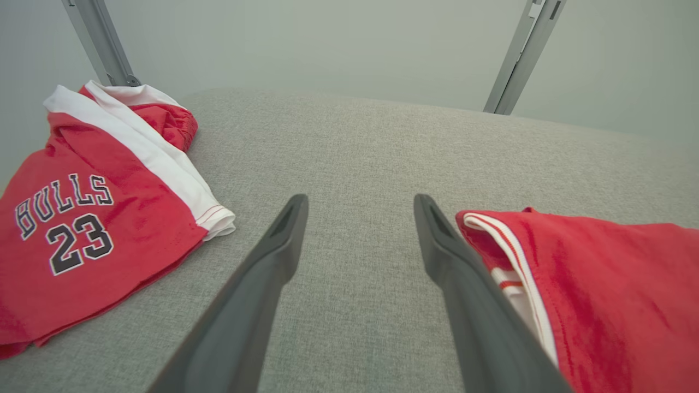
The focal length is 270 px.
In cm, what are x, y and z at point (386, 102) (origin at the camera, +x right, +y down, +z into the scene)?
(5.7, -12.9, 40.1)

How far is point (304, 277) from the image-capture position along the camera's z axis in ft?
0.58

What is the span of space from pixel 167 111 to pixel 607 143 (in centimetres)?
54.0

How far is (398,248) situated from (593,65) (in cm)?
72.6

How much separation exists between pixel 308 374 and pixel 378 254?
3.38 inches

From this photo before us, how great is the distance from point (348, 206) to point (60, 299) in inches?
7.74

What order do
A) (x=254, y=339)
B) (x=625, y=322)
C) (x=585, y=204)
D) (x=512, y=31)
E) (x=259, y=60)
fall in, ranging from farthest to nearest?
(x=259, y=60) → (x=512, y=31) → (x=585, y=204) → (x=625, y=322) → (x=254, y=339)

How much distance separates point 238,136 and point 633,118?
0.92 m

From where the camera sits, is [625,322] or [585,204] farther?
[585,204]

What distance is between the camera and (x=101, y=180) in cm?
18.5

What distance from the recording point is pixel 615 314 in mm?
125

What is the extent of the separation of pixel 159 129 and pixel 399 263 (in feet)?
0.79

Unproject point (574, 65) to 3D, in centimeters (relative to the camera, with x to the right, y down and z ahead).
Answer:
(51.8, -28.2, 58.8)

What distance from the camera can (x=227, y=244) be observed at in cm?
19.3

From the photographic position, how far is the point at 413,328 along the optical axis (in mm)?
160

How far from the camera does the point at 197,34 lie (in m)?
0.64

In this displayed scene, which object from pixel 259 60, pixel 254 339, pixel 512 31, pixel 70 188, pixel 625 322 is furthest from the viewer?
pixel 259 60

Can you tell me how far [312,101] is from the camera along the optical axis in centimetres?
37.9

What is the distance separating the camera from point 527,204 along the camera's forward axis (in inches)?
9.32

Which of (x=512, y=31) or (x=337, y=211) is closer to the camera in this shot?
(x=337, y=211)

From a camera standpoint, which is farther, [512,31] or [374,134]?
[512,31]

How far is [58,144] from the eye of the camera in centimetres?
18.4

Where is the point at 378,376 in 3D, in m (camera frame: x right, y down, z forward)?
(0.017, 0.103, 0.143)
